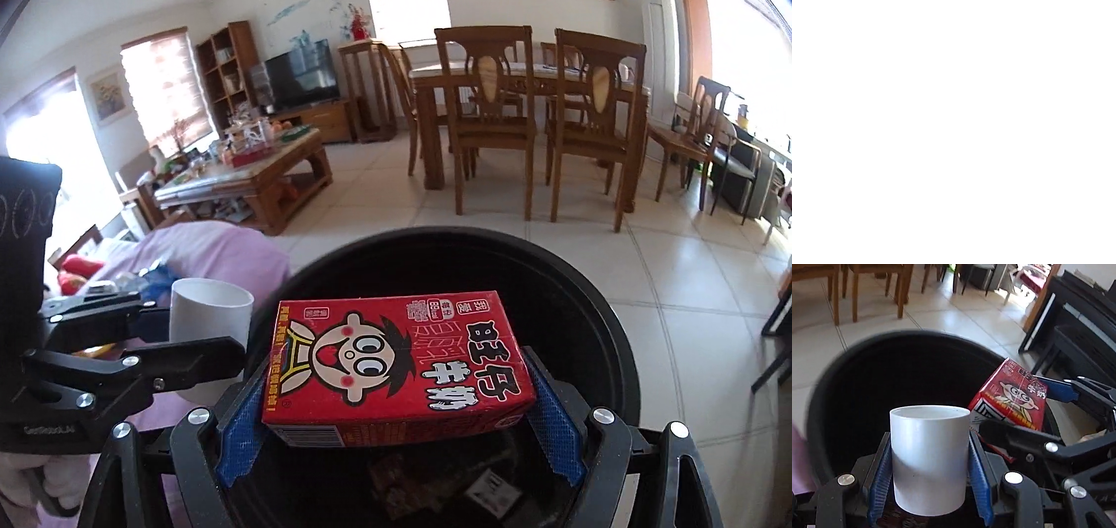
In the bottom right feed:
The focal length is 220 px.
Operator: Report the depth value at the carton at (1008,402).
Robot: 146 mm
Operator: please estimate depth for point (938,444)
Robot: 97 mm
Operator: Which of the black trash bin at (863,373) and point (821,361) is at the front, depth-wise?
Robot: the black trash bin at (863,373)
Operator: Which one is deeper in the image, point (1090,335) or point (1064,486)?
Robot: point (1090,335)
Operator: How big is the depth gap between point (794,268) and point (918,467)?
Robot: 846 mm
Operator: Tell me the distance from the viewpoint to point (1099,280).
Robot: 1393 mm
